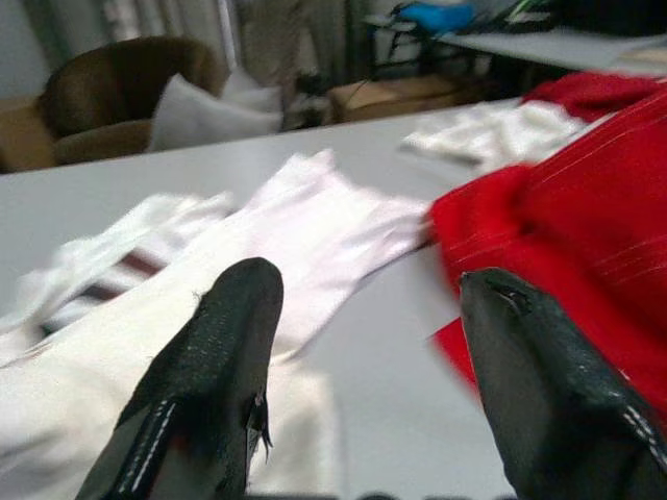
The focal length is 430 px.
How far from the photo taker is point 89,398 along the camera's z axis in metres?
0.221

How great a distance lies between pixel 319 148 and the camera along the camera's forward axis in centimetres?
57.5

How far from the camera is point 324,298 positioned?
304 mm

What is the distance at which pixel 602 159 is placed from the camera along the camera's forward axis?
26.3cm

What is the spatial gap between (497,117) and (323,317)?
448 millimetres

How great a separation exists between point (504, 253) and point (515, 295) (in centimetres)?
20.8

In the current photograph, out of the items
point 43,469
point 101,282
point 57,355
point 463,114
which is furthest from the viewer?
point 463,114

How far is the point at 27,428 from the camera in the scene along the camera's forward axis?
0.662ft

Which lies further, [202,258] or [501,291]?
[202,258]

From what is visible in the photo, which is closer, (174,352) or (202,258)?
(174,352)

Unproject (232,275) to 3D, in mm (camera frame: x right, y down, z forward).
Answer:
(-22, 5, 89)

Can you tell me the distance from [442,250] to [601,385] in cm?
26.3

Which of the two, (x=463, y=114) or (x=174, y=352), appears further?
(x=463, y=114)

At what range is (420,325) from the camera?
28.3cm

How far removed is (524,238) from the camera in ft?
0.926

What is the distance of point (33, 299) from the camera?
28.8cm

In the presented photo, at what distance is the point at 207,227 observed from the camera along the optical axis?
38.5cm

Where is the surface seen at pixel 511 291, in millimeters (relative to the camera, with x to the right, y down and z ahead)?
(33, 8, 81)

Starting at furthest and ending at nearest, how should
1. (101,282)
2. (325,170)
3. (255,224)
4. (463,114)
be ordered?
(463,114) > (325,170) > (255,224) > (101,282)

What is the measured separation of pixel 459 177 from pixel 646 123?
225 mm

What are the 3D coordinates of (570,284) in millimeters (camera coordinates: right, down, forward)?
(140, 21, 252)

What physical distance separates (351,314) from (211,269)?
0.119 metres

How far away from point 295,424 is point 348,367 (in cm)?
5.5
